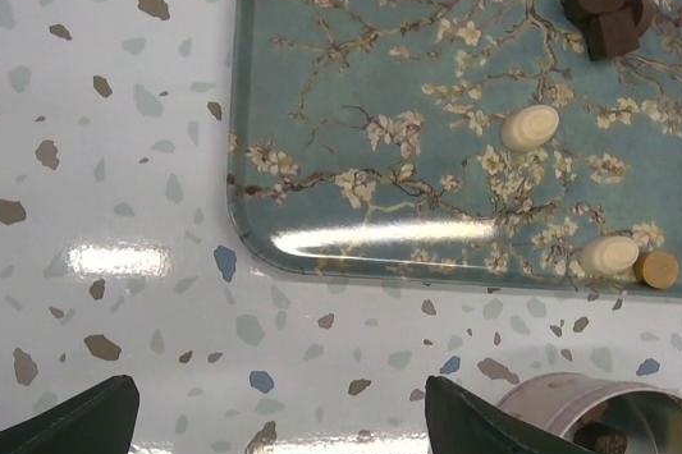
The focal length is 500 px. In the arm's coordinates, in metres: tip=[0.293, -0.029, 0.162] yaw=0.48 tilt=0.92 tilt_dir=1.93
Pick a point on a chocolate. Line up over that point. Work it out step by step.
Chocolate: pixel (612, 36)
Going straight down, the gripper lands at: (250, 360)
Offset right in the image ≈ 0.230 m
Offset up in the image ≈ 0.207 m
Image right, in the arm's axes = (cos(yaw), sin(yaw)) = (cos(0.48), sin(0.48)) = (0.887, 0.462)
Image up, in the arm's axes = (-sin(yaw), cos(yaw)) = (-0.462, 0.887)
Move = offset right × image right + offset up × image up = 0.230 × (0.887, 0.462) + 0.207 × (-0.462, 0.887) = (0.108, 0.290) m
Goal = tip + move = (0.293, -0.029) + (0.108, 0.290) = (0.401, 0.261) m
Length of the move = √(0.108² + 0.290²) = 0.309 m
Lined up to begin with (within 0.02 m)? 0.309 ≥ 0.02, so no
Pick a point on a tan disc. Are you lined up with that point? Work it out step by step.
Tan disc: pixel (658, 266)
Going straight down, the gripper lands at: (250, 360)
Offset right in the image ≈ 0.264 m
Offset up in the image ≈ 0.060 m
Image right, in the arm's axes = (cos(yaw), sin(yaw)) = (cos(0.48), sin(0.48)) = (0.887, 0.462)
Image up, in the arm's axes = (-sin(yaw), cos(yaw)) = (-0.462, 0.887)
Move = offset right × image right + offset up × image up = 0.264 × (0.887, 0.462) + 0.060 × (-0.462, 0.887) = (0.206, 0.175) m
Goal = tip + move = (0.293, -0.029) + (0.206, 0.175) = (0.499, 0.146) m
Length of the move = √(0.206² + 0.175²) = 0.270 m
Lined up (within 0.02 m)? 0.270 ≥ 0.02, so no
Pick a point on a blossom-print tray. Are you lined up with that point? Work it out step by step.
Blossom-print tray: pixel (372, 169)
Going straight down, the gripper lands at: (250, 360)
Offset right in the image ≈ 0.074 m
Offset up in the image ≈ 0.117 m
Image right, in the arm's axes = (cos(yaw), sin(yaw)) = (cos(0.48), sin(0.48)) = (0.887, 0.462)
Image up, in the arm's axes = (-sin(yaw), cos(yaw)) = (-0.462, 0.887)
Move = offset right × image right + offset up × image up = 0.074 × (0.887, 0.462) + 0.117 × (-0.462, 0.887) = (0.012, 0.138) m
Goal = tip + move = (0.293, -0.029) + (0.012, 0.138) = (0.305, 0.109) m
Length of the move = √(0.012² + 0.138²) = 0.139 m
Lined up (within 0.02 m)? 0.139 ≥ 0.02, so no
